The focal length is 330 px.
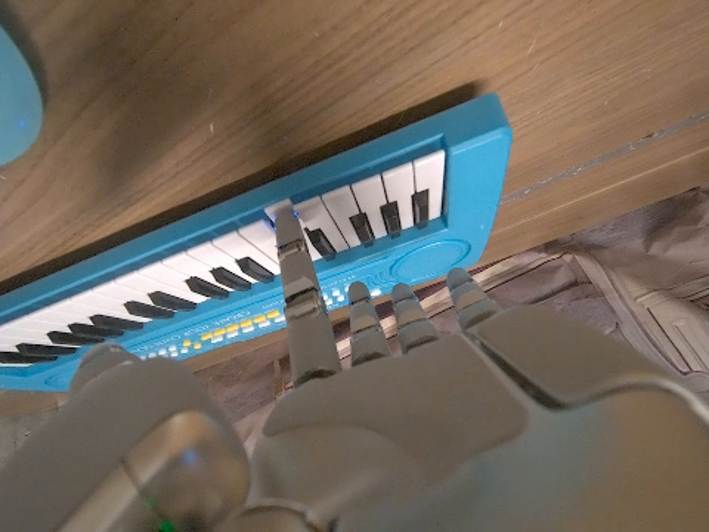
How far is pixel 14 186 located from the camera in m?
0.140

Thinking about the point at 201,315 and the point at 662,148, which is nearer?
the point at 201,315

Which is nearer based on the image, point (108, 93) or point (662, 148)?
point (108, 93)

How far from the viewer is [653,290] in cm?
48.7

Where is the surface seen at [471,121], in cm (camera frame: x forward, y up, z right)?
(15.6, 6.0, 5.3)

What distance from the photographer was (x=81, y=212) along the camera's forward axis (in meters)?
0.166

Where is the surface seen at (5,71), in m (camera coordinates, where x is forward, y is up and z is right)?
(0.095, 0.054, -0.106)

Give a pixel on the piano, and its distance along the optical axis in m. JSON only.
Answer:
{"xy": [191, 253], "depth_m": 0.180}

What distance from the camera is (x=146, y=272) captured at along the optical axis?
185mm

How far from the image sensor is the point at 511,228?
0.415 m

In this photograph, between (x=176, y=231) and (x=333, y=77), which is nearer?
(x=333, y=77)

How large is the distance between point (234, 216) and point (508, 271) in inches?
20.93

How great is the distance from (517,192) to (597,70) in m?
0.132

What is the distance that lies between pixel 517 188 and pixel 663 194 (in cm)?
33.0

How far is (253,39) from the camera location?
11.7cm

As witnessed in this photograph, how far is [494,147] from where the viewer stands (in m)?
0.163

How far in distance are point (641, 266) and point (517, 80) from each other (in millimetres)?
481

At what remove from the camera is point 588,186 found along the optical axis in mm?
362
